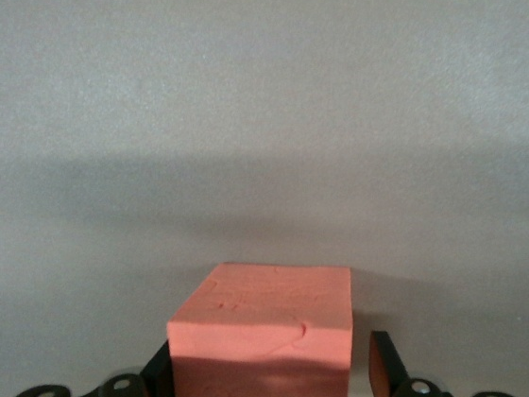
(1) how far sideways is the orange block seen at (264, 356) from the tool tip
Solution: 0.003 metres left
